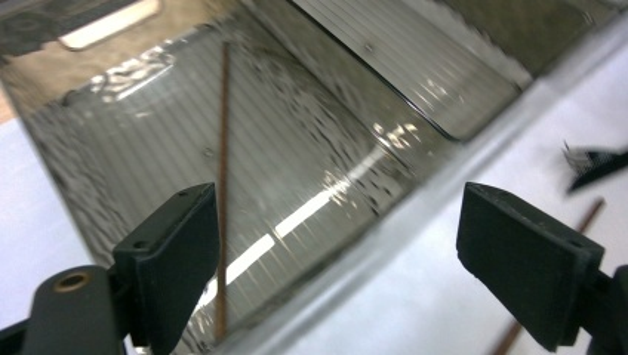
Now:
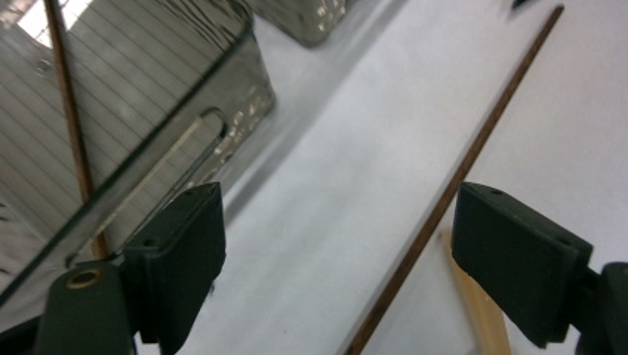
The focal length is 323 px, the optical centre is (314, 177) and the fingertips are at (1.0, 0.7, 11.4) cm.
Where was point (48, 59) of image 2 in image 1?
[212, 150]
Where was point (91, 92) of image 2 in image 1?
[238, 181]
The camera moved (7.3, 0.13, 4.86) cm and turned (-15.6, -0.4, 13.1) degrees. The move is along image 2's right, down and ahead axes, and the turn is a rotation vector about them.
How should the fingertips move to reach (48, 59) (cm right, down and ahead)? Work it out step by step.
Match in image 1: (212, 150)
Lens distortion: small
Corrected for the turn = (212, 150) rotated by (15.6, 0.4, -13.1) degrees = (195, 84)
Shift in x = 195 − 48 = 147 px
Pixels from centre = 195 − 314 = -119 px
Depth = (focal length × move right − pixels from centre × move ahead) / shift = (323 × 7.3 − (-119) × 4.86) / 147 = (2357.9 − (-578.34)) / 147 = 2936.24 / 147 = 20.0 cm
Right of the camera ≈ -16.7 cm
Down from the camera ≈ -7.4 cm
From the fingertips = (right, down, depth) − fingertips = (-16.7, -7.4, 20.0) − (1.0, 0.7, 11.4) = (-17.7, -8.1, 8.6) cm
Would the fingertips close on that exact spot? no
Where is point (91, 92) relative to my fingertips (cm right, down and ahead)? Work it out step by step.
Match in image 1: (238, 181)
Lens distortion: small
Corrected for the turn = (238, 181) rotated by (15.6, 0.4, -13.1) degrees = (231, 110)
Shift in x = 231 − 91 = 140 px
Pixels from centre = 231 − 314 = -83 px
Depth = (focal length × move right − pixels from centre × move ahead) / shift = (323 × 7.3 − (-83) × 4.86) / 140 = (2357.9 − (-403.38)) / 140 = 2761.28 / 140 = 19.7 cm
Right of the camera ≈ -13.8 cm
Down from the camera ≈ -5.3 cm
From the fingertips = (right, down, depth) − fingertips = (-13.8, -5.3, 19.7) − (1.0, 0.7, 11.4) = (-14.8, -6.0, 8.3) cm
Would the fingertips close on that exact spot? no
